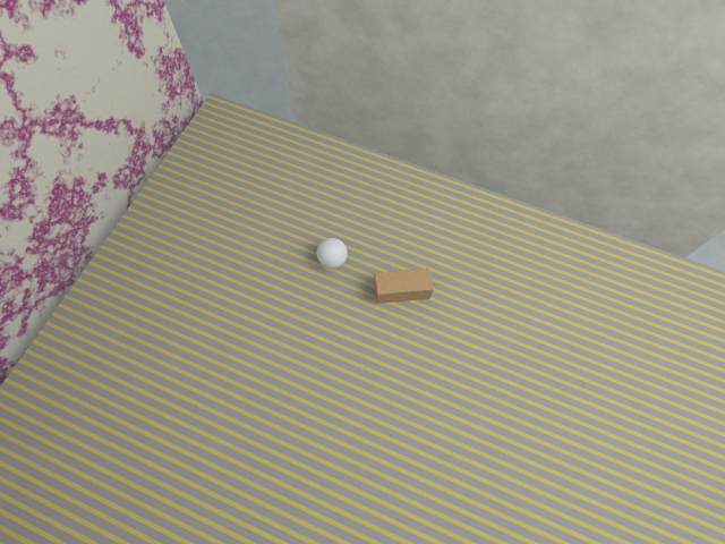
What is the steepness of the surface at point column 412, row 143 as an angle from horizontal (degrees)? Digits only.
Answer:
90
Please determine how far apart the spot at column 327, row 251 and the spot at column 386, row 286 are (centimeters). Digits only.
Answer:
10.3
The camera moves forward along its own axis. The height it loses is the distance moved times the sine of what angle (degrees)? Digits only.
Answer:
66
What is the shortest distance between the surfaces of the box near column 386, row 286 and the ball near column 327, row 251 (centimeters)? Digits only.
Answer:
5.3
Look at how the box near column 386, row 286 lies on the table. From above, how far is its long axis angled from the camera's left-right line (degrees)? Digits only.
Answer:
6
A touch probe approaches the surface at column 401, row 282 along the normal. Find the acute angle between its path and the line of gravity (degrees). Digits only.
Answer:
0
